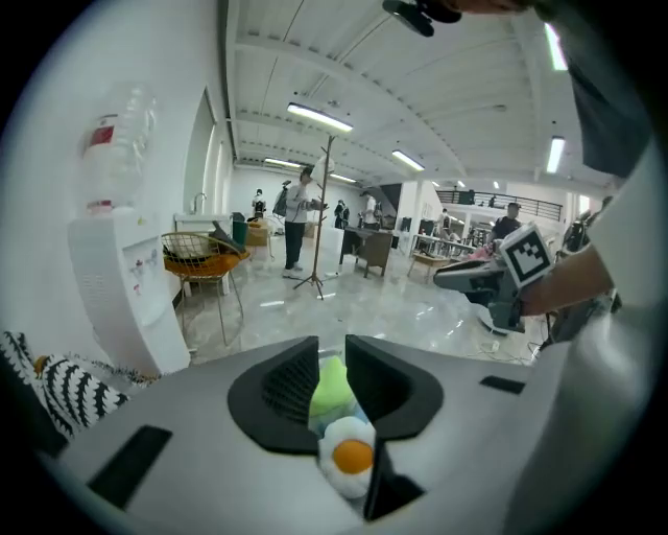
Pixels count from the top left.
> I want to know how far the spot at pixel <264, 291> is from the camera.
~5.5 feet.
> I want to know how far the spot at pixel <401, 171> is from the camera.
~15.2 feet.
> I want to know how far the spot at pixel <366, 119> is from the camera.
~7.9 feet.
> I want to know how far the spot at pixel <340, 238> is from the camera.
~12.9 feet.
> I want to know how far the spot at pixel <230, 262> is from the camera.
~2.7 feet.
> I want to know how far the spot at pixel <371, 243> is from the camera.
~8.2 feet.
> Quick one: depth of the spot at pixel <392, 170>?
~15.8 feet.
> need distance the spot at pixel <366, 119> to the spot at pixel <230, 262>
~11.5 feet.
